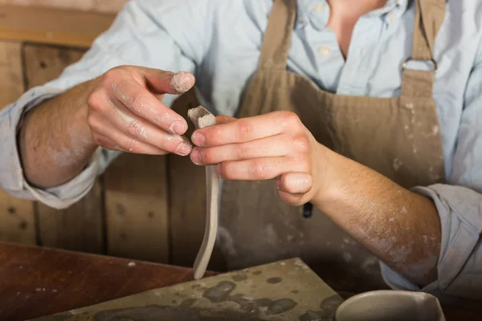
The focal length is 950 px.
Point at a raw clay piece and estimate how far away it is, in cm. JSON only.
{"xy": [211, 196], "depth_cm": 109.6}
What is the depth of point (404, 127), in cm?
131.4
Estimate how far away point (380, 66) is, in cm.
133.2
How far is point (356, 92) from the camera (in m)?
1.351
